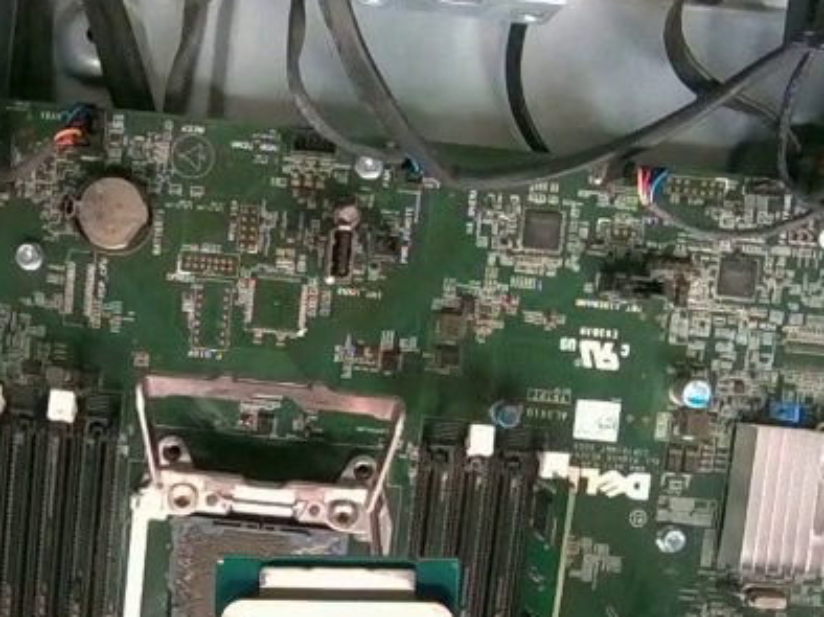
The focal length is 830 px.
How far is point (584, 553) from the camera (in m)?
0.247
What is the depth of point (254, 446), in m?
0.245
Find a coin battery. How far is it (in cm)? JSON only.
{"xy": [113, 214], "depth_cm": 23.5}
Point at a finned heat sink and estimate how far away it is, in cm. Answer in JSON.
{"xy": [812, 496], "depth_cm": 23.6}
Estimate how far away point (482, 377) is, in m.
0.244
